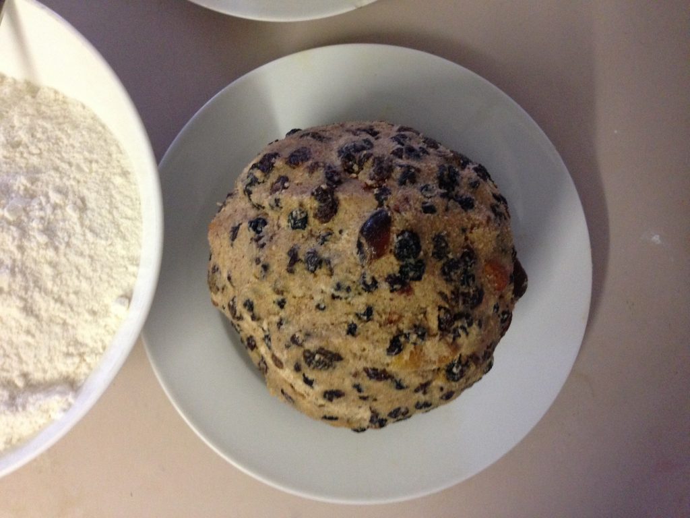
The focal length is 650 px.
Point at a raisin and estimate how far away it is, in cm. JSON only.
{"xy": [374, 235], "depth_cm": 24.1}
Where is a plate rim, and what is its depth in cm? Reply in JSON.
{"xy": [587, 267], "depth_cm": 30.4}
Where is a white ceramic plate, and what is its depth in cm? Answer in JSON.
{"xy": [221, 355], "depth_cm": 29.9}
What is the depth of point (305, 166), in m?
0.26
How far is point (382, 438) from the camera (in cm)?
30.0
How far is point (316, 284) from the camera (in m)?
0.25
